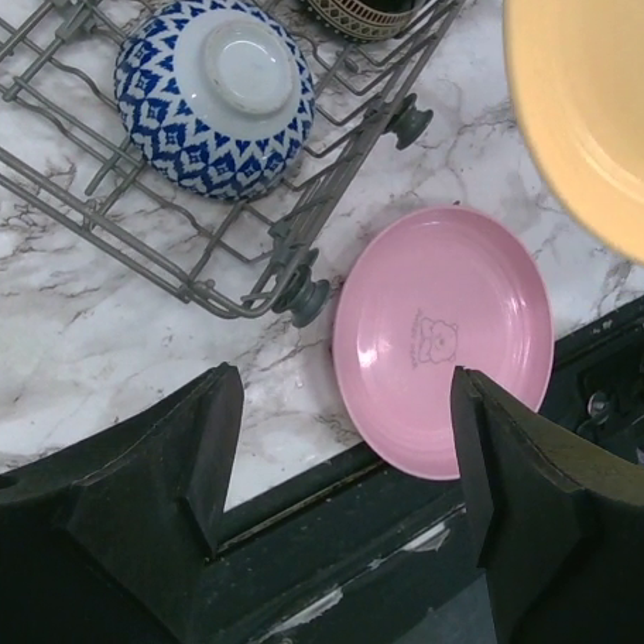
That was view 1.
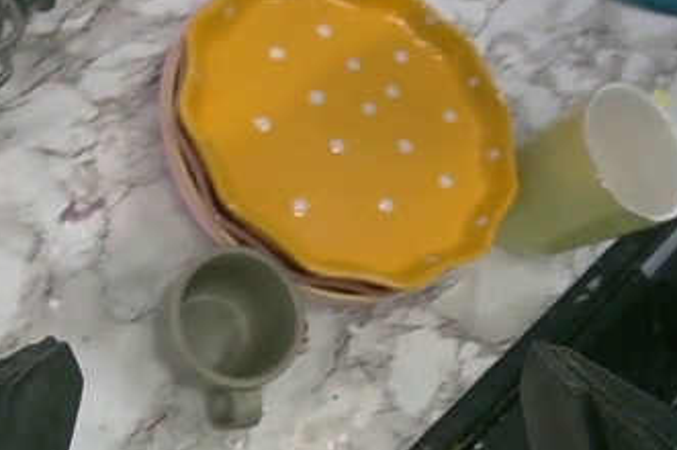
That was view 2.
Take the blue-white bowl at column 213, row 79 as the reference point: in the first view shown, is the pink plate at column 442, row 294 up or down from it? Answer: Down
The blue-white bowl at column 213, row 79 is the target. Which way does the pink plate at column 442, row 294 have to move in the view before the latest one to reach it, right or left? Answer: Left
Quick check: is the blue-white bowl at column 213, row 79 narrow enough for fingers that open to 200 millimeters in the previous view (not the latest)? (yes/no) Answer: Yes
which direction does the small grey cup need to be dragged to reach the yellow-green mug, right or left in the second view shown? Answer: Right
